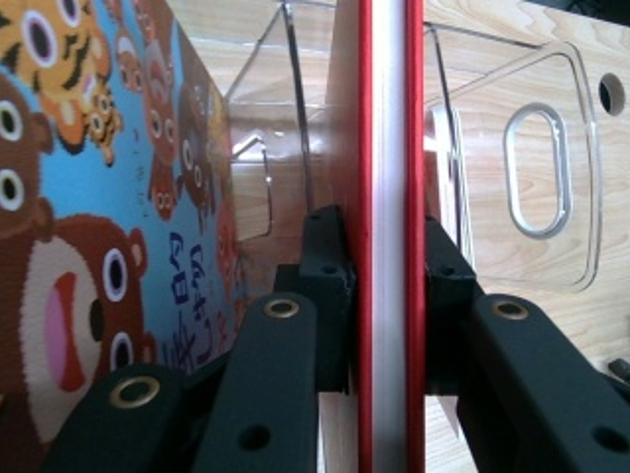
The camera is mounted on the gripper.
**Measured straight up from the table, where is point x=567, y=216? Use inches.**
5.3 inches.

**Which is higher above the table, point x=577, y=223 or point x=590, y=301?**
Point x=577, y=223.

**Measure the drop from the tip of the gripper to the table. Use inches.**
7.7 inches.

